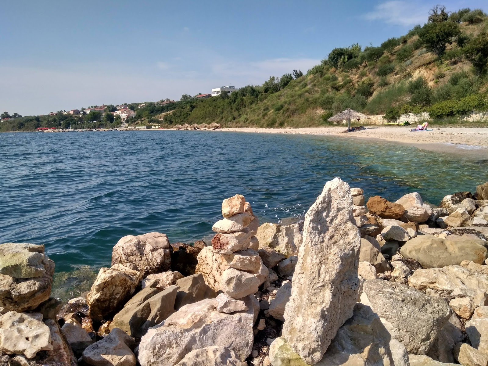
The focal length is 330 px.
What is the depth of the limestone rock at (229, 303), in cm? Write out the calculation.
Edges: (216, 306), (244, 302)
Physical span ≈ 32.8 cm
Span in the image = √((244 - 216)² + (306 - 302)²) = 28 px
Distance from the camera = focal length · physical span / span in the image = 330 · 32.8 / 28 = 386.6 cm
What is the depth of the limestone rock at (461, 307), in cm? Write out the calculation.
Edges: (451, 299), (470, 317)
Physical span ≈ 32.2 cm
Span in the image = √((470 - 451)² + (317 - 299)²) = 26 px
Distance from the camera = focal length · physical span / span in the image = 330 · 32.2 / 26 = 408.7 cm
